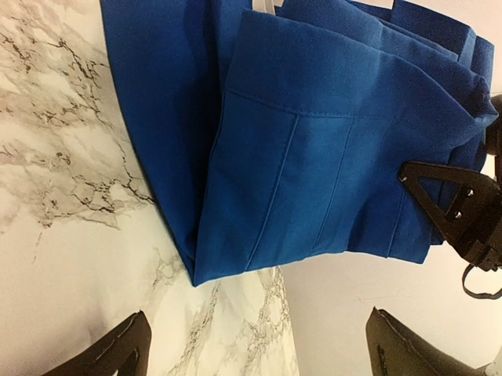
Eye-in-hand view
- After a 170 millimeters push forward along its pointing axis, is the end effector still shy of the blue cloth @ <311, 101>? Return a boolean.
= false
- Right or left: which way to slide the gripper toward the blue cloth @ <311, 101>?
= right
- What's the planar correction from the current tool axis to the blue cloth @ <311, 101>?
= 26 millimeters right, 77 millimeters up
